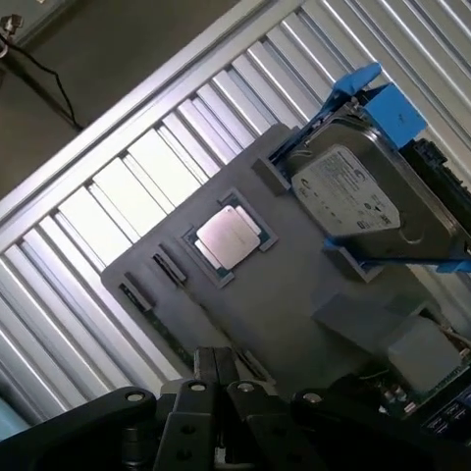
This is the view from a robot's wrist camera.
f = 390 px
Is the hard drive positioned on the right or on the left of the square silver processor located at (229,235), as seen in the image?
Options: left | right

right

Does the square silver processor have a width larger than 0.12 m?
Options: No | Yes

No

